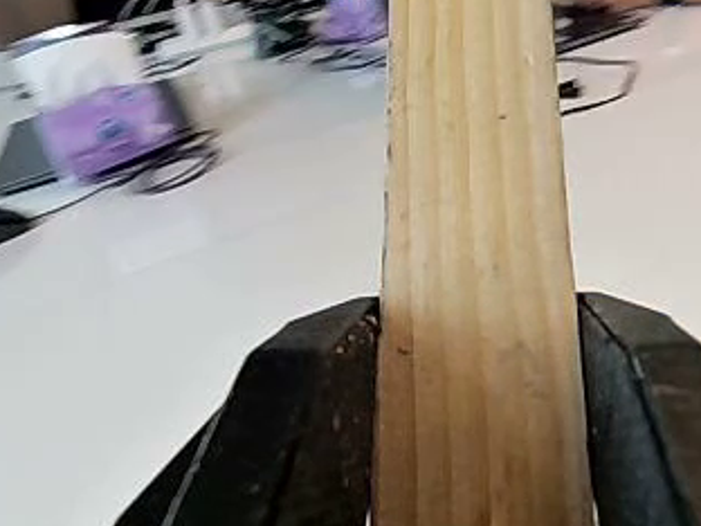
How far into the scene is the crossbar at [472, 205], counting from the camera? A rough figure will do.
approximately 100 mm
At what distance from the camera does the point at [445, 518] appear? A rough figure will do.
approximately 84 mm
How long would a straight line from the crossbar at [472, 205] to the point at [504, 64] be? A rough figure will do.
approximately 26 mm
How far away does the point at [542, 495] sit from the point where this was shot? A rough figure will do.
approximately 82 mm
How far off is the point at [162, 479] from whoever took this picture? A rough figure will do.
approximately 65 mm
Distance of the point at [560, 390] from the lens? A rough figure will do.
approximately 87 mm
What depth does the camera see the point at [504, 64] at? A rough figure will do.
approximately 109 mm
